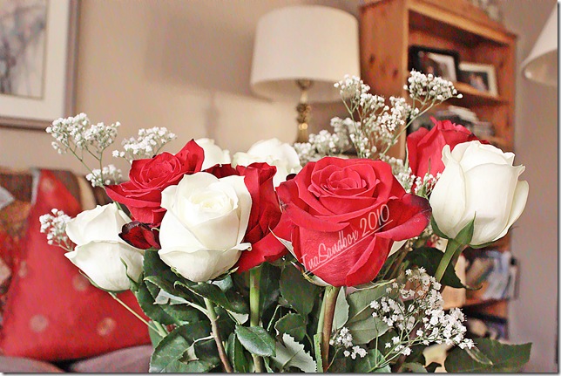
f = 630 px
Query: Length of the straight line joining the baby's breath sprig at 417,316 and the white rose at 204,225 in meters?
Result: They're about 0.157 metres apart.
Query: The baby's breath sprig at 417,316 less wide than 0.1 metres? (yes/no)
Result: Yes.
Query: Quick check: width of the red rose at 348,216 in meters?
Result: roughly 0.089 metres
